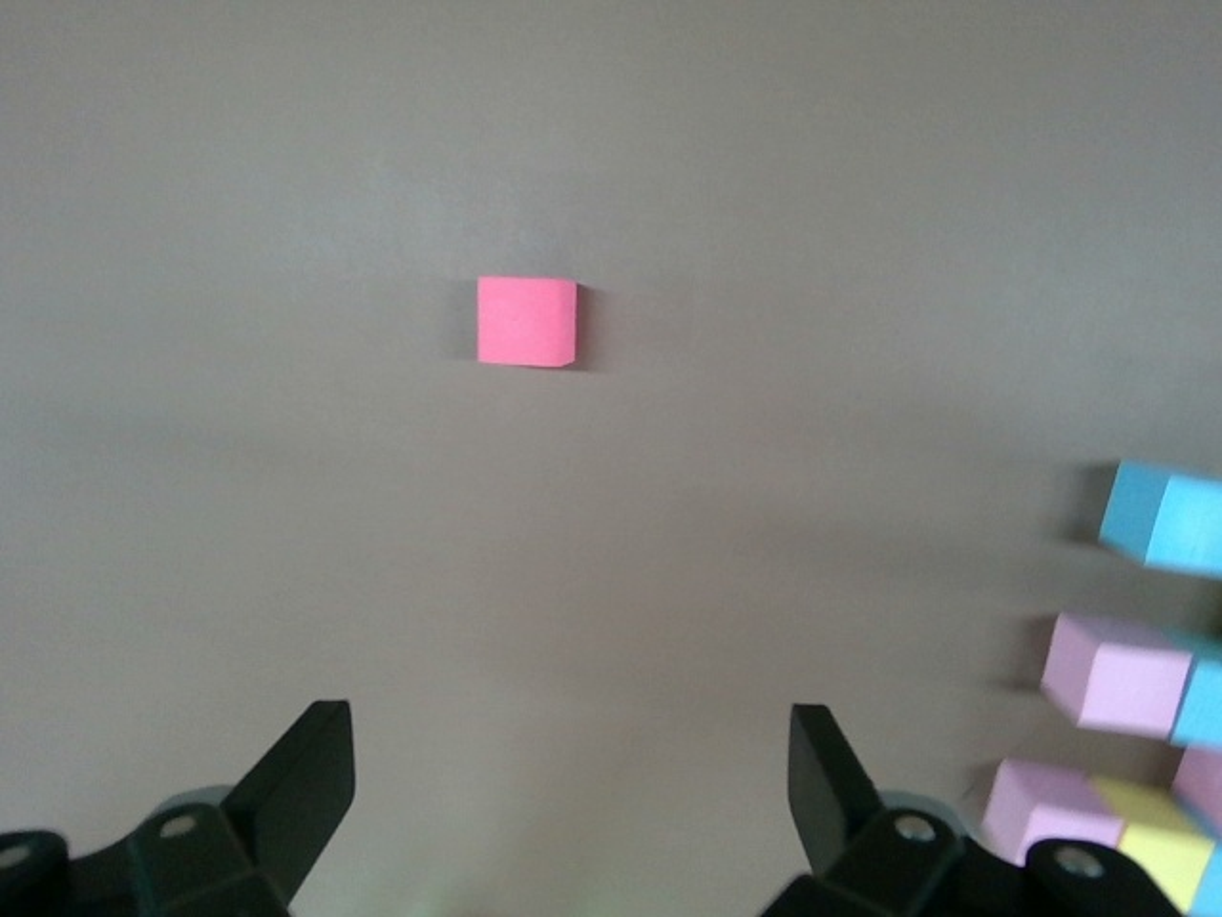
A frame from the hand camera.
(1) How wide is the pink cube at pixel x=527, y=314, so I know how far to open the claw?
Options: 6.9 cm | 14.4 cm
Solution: 6.9 cm
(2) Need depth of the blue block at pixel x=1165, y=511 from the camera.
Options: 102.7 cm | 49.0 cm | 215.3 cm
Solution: 49.0 cm
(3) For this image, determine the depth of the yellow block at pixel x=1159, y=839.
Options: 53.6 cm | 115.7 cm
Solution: 53.6 cm
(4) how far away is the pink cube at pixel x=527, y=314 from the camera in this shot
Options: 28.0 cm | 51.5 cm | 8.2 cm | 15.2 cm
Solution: 51.5 cm
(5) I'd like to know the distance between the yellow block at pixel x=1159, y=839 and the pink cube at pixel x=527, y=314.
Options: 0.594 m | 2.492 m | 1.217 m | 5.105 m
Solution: 0.594 m
